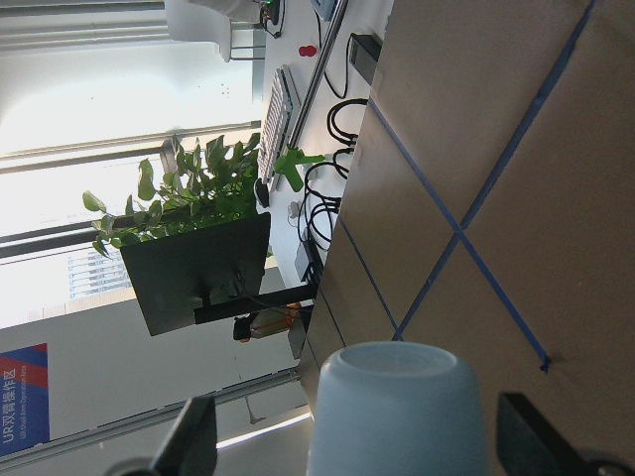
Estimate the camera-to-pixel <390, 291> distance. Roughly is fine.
~0.68 m.
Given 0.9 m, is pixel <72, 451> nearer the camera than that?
No.
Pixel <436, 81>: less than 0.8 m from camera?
Yes.
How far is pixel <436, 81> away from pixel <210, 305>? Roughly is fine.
~0.85 m.
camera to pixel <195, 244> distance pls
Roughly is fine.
~0.99 m.
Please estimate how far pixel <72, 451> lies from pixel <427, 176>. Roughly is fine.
~1.19 m.
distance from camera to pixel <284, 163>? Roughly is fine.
~0.96 m.
